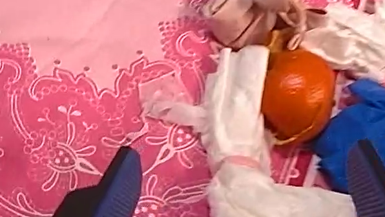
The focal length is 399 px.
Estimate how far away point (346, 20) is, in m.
0.282
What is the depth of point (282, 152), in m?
0.230
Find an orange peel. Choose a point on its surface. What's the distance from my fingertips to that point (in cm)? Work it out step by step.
Where the fingertips would meet: pixel (243, 154), depth ~ 13.1 cm
Orange peel: pixel (299, 94), depth ~ 21.9 cm
Ahead = object depth - fingertip depth = 21.9 - 13.1 = 8.8 cm
Right of the fingertips ~ 3.1 cm
Down from the fingertips ~ -1.1 cm
Distance = sqrt(ahead**2 + right**2 + down**2) = sqrt(8.8**2 + 3.1**2 + (-1.1)**2) = 9.4 cm
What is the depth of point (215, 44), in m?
0.271
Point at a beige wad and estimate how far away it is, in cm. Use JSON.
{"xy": [251, 6], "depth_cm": 25.0}
